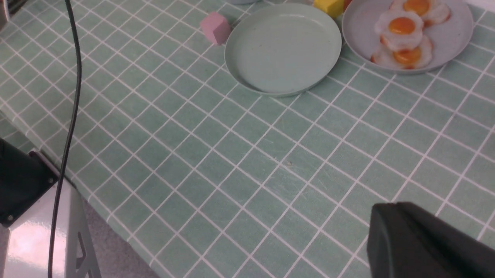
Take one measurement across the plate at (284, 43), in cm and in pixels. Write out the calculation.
True size: about 18.4 cm
Opposite edges: (233, 76), (335, 22)
Size in pixels = sqrt((335 - 233)^2 + (76 - 22)^2) = 115 px
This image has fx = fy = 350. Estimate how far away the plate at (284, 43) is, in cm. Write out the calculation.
Distance = focal length * true size / size in pixels = 350 * 18.4 / 115 = 56.0 cm
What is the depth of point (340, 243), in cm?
42.1
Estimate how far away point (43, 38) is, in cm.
72.0
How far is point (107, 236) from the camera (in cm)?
124.8
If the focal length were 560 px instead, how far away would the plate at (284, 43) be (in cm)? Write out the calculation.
Distance = focal length * true size / size in pixels = 560 * 18.4 / 115 = 89.6 cm
